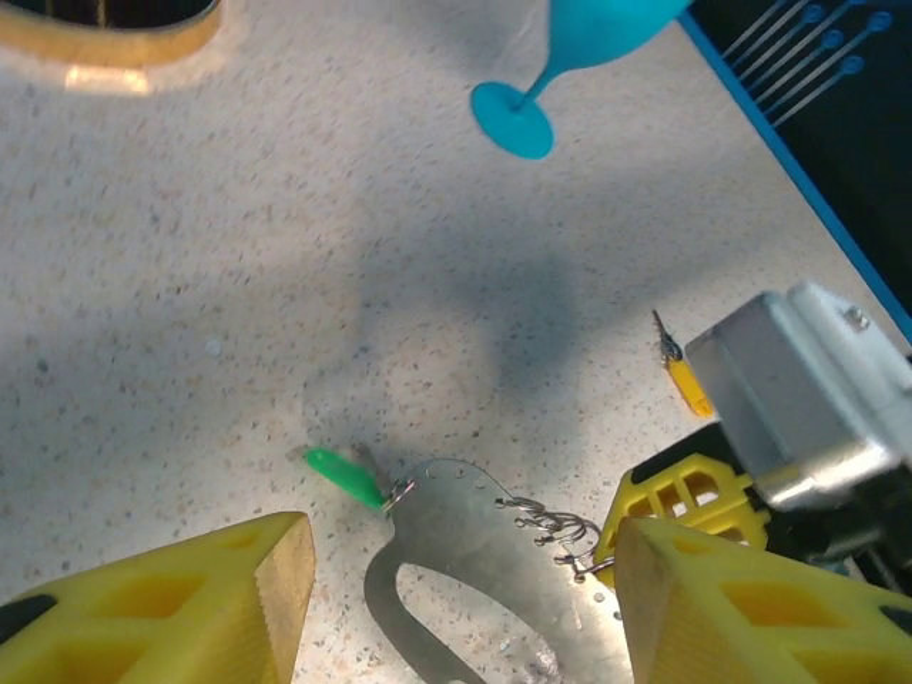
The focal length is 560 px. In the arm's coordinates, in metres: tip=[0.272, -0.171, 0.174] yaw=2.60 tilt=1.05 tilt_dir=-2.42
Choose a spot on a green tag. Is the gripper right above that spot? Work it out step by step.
Green tag: at (352, 478)
Where the gripper would land: (272, 600)
Gap right in the picture ~ 0.027 m
Gap up in the picture ~ 0.054 m
Picture right, in the arm's axes = (cos(yaw), sin(yaw)) = (cos(2.60), sin(2.60)) = (-0.857, 0.516)
Picture up, in the arm's axes = (-sin(yaw), cos(yaw)) = (-0.516, -0.857)
Move = gap right * picture right + gap up * picture up = 0.027 * (-0.857, 0.516) + 0.054 * (-0.516, -0.857) = (-0.051, -0.032) m
Target = tip + move = (0.272, -0.171) + (-0.051, -0.032) = (0.221, -0.203) m
Length of the move = sqrt((-0.051)**2 + (-0.032)**2) = 0.060 m
Lined up (within 0.02 m)? 0.060 >= 0.02, so no
